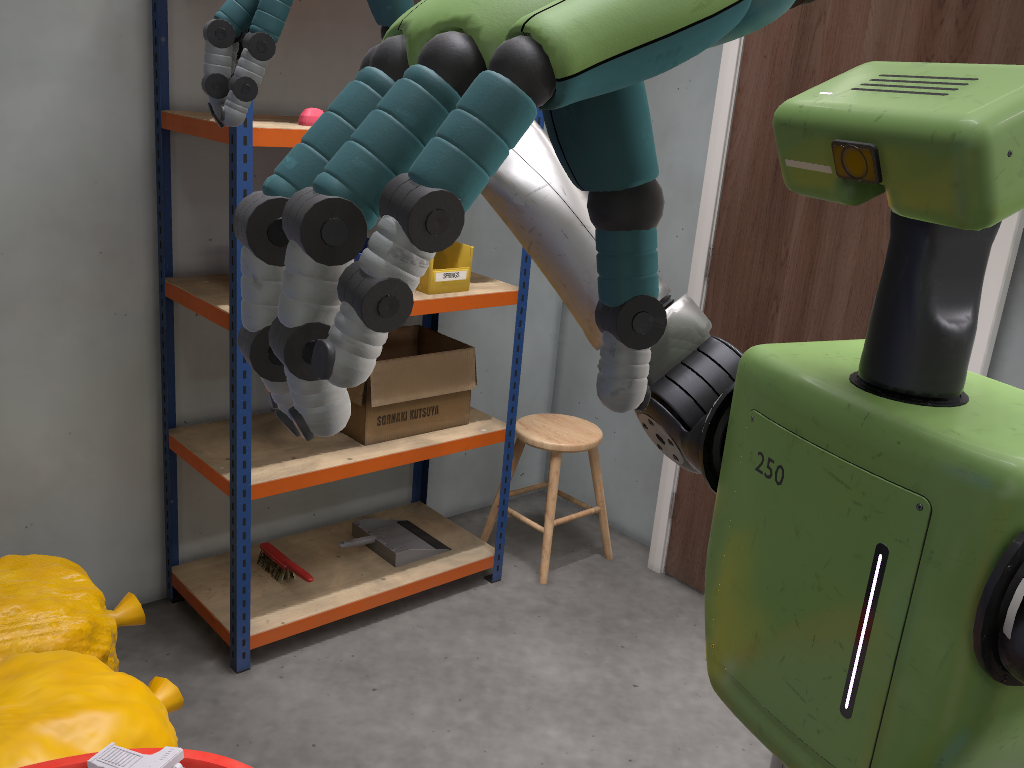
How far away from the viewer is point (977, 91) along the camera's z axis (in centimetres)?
55.3

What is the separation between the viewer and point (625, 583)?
309.4 cm

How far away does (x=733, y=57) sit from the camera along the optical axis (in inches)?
106.01

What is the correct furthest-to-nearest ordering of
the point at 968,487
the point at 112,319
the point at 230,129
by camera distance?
1. the point at 112,319
2. the point at 230,129
3. the point at 968,487

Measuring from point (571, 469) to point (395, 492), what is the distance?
71.9 cm

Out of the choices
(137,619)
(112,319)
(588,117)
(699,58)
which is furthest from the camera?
(699,58)

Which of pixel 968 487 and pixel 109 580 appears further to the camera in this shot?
pixel 109 580

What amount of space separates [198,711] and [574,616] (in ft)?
3.630

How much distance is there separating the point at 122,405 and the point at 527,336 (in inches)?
56.87

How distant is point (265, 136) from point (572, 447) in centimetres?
137.5

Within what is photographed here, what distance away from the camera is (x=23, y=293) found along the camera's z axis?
2.286 meters

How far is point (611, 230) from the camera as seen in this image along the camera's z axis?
0.277m

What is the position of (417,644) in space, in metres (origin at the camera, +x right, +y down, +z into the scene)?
(-0.264, 0.726, 2.661)

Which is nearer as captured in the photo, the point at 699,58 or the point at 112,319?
the point at 112,319

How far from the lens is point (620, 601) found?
9.784 ft

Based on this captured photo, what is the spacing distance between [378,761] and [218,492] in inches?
38.61

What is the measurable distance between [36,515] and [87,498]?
129 millimetres

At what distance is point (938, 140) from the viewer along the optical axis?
53.7 cm

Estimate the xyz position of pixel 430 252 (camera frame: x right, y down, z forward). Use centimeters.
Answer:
(-1.7, -2.8, 20.1)

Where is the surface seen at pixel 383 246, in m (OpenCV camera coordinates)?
(-0.027, -0.029, 0.199)

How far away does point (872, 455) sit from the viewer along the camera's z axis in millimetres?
630

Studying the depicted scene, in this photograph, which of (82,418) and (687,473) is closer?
(82,418)

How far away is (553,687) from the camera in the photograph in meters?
2.526
